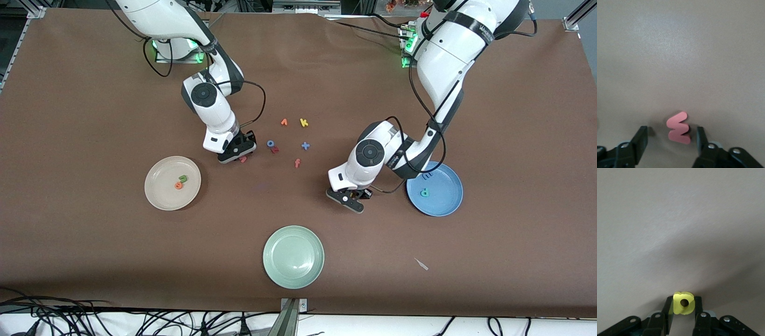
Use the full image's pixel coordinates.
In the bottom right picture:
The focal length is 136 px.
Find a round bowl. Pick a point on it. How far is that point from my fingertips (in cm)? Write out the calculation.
Where the fingertips would meet: at (683, 304), depth ≈ 16.4 cm
Round bowl: at (683, 303), depth ≈ 15.6 cm
Ahead = object depth - fingertip depth = 15.6 - 16.4 = -0.8 cm
Right of the fingertips ≈ 0.0 cm
Down from the fingertips ≈ -0.5 cm
Total distance = sqrt(ahead^2 + right^2 + down^2) = sqrt((-0.8)^2 + 0.0^2 + (-0.5)^2) = 0.9 cm
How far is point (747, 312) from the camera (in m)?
0.16
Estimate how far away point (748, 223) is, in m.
0.15
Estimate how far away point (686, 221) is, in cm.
15.2
